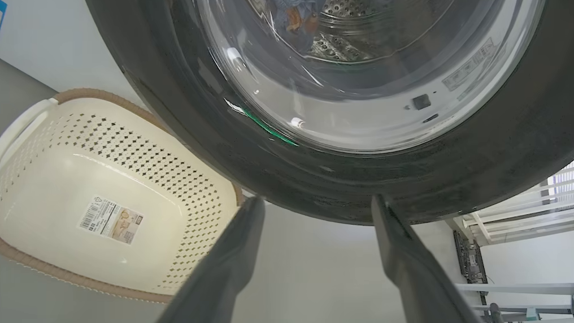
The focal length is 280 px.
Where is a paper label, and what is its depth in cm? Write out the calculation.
Pixel: (109, 220)
Edges: (104, 236), (118, 205)
Size in pixels = √((118 - 104)² + (236 - 205)²) = 34 px
True size ≈ 4.8 cm
Depth = focal length × true size / size in pixels = 280 × 4.8 / 34 = 39.5 cm
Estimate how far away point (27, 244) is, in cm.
31.9
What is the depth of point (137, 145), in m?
0.41
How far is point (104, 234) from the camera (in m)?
0.39
